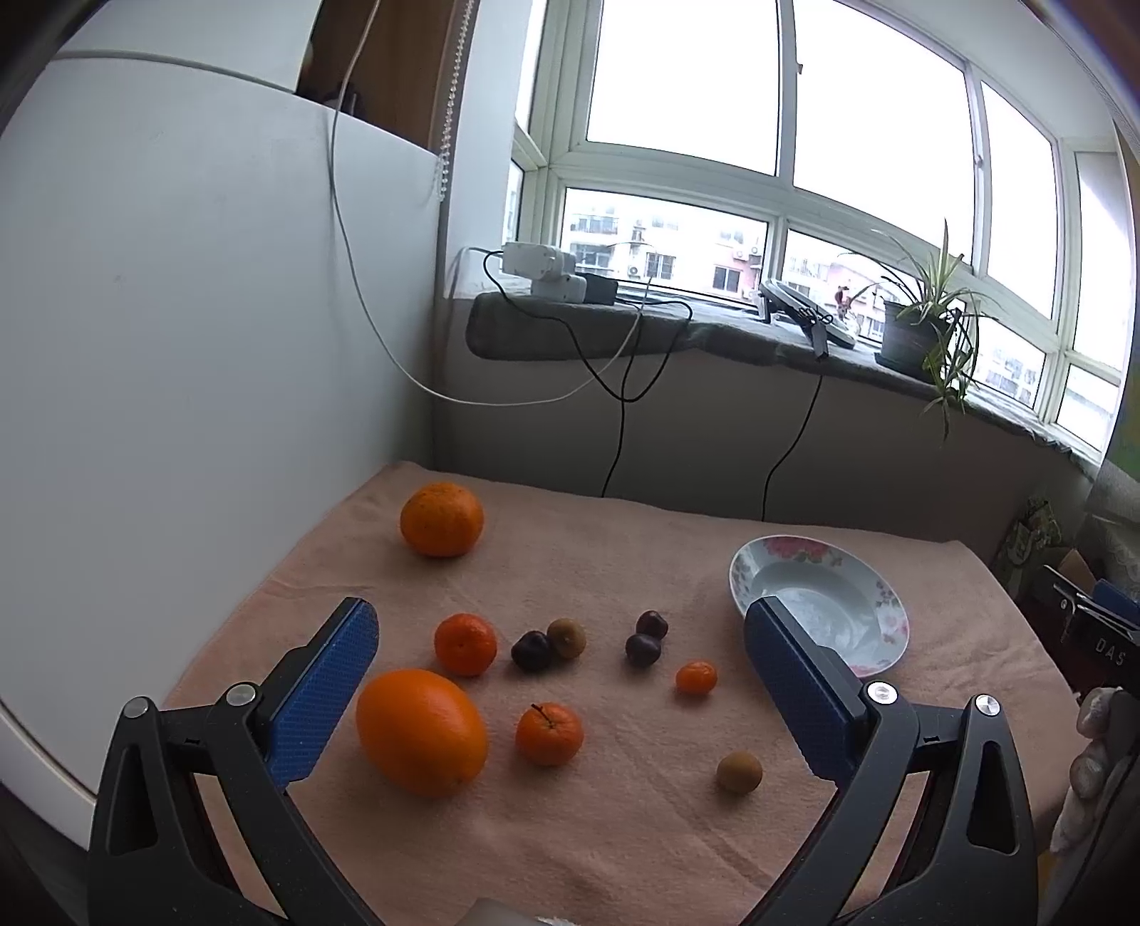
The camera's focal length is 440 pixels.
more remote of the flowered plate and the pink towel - The flowered plate
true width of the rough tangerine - 0.074 meters
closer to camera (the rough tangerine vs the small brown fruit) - The small brown fruit
